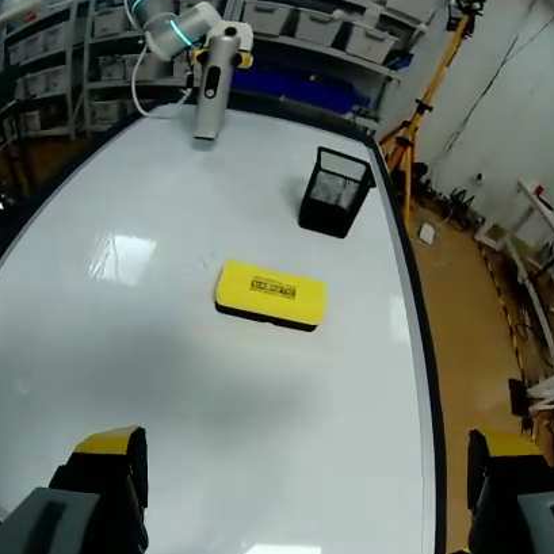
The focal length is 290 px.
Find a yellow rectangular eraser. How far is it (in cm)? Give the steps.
Pixel: (253, 293)
Edge pixels: (219, 284), (324, 309)
Size in pixels = sqrt((324 - 219)^2 + (309 - 284)^2) = 108 px
Real size ≈ 10.9 cm
Depth = focal length * real size / size in pixels = 290 * 10.9 / 108 = 29.3 cm
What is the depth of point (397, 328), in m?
0.34
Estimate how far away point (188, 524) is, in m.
0.17
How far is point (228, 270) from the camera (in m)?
0.28
